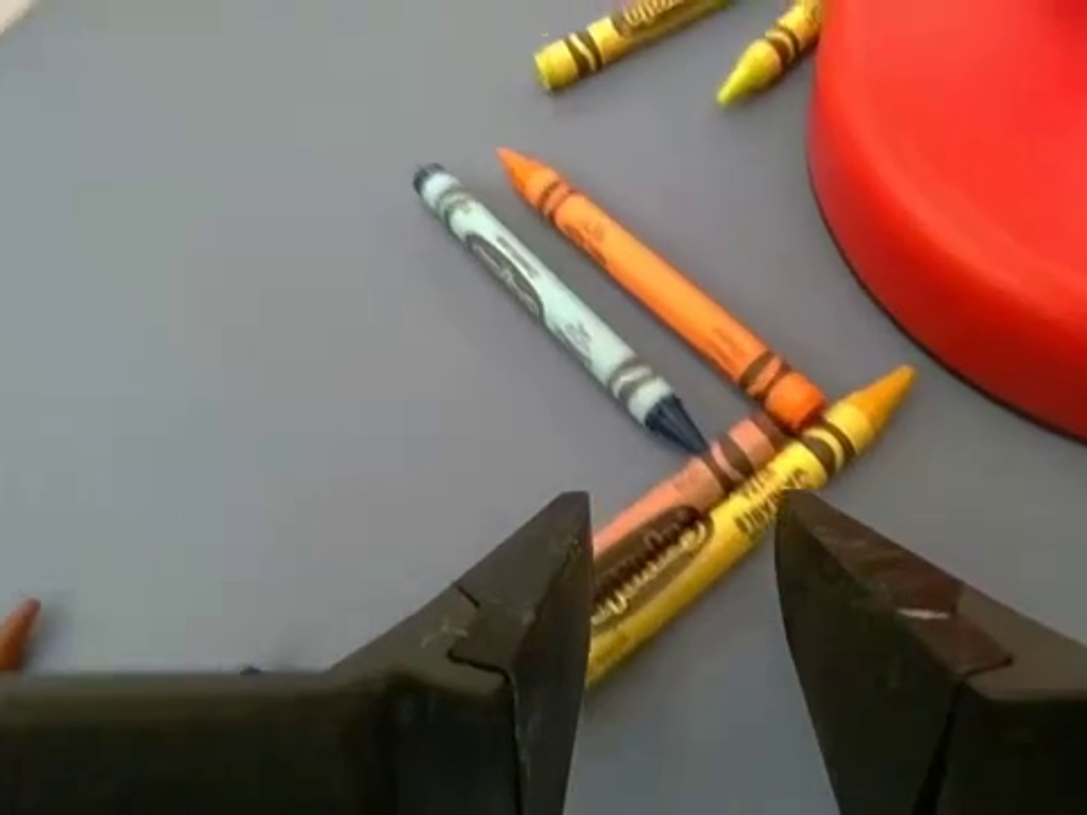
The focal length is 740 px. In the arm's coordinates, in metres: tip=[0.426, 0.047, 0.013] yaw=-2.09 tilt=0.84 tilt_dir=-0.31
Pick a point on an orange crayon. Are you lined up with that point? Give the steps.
Orange crayon: pixel (655, 286)
Spot straight below the gripper: (699, 553)
Error right in the image ≈ -0.006 m
Error up in the image ≈ 0.052 m
Image right, in the arm's axes = (cos(yaw), sin(yaw)) = (cos(-2.09), sin(-2.09)) = (-0.496, -0.868)
Image up, in the arm's axes = (-sin(yaw), cos(yaw)) = (0.868, -0.496)
Move = error right * image right + error up * image up = -0.006 * (-0.496, -0.868) + 0.052 * (0.868, -0.496) = (0.048, -0.021) m
Target = tip + move = (0.426, 0.047) + (0.048, -0.021) = (0.474, 0.026) m
Distance to move = sqrt(0.048^2 + (-0.021)^2) = 0.052 m
Lined up (within 0.02 m)? 0.052 >= 0.02, so no
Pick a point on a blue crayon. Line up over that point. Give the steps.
Blue crayon: pixel (542, 295)
Spot straight below the gripper: (699, 553)
Error right in the image ≈ -0.028 m
Error up in the image ≈ 0.052 m
Image right, in the arm's axes = (cos(yaw), sin(yaw)) = (cos(-2.09), sin(-2.09)) = (-0.496, -0.868)
Image up, in the arm's axes = (-sin(yaw), cos(yaw)) = (0.868, -0.496)
Move = error right * image right + error up * image up = -0.028 * (-0.496, -0.868) + 0.052 * (0.868, -0.496) = (0.059, -0.001) m
Target = tip + move = (0.426, 0.047) + (0.059, -0.001) = (0.485, 0.046) m
Distance to move = sqrt(0.059^2 + (-0.001)^2) = 0.059 m
Lined up to begin with (within 0.02 m)? 0.059 >= 0.02, so no
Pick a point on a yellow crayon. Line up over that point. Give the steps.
Yellow crayon: pixel (805, 453)
Spot straight below the gripper: (699, 553)
Error right in the image ≈ 0.018 m
Error up in the image ≈ 0.016 m
Image right, in the arm's axes = (cos(yaw), sin(yaw)) = (cos(-2.09), sin(-2.09)) = (-0.496, -0.868)
Image up, in the arm's axes = (-sin(yaw), cos(yaw)) = (0.868, -0.496)
Move = error right * image right + error up * image up = 0.018 * (-0.496, -0.868) + 0.016 * (0.868, -0.496) = (0.005, -0.024) m
Target = tip + move = (0.426, 0.047) + (0.005, -0.024) = (0.431, 0.023) m
Distance to move = sqrt(0.005^2 + (-0.024)^2) = 0.025 m
Lined up to begin with (within 0.02 m)? 0.025 >= 0.02, so no
